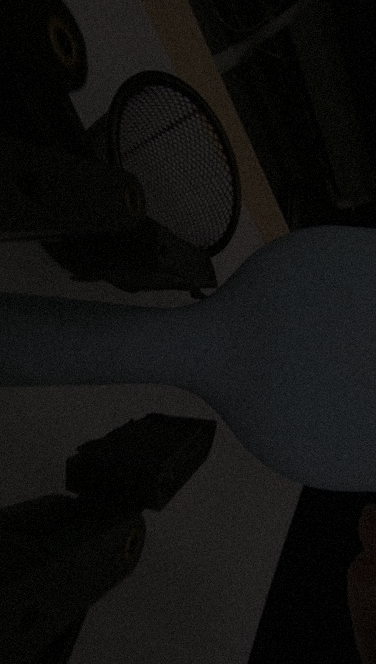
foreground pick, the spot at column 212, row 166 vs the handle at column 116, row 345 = the handle at column 116, row 345
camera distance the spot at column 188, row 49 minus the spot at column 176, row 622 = 0.05 m
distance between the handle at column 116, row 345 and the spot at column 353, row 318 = 0.06 m
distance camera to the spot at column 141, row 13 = 0.27 m
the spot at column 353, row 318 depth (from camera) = 0.08 m
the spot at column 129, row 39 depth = 0.26 m
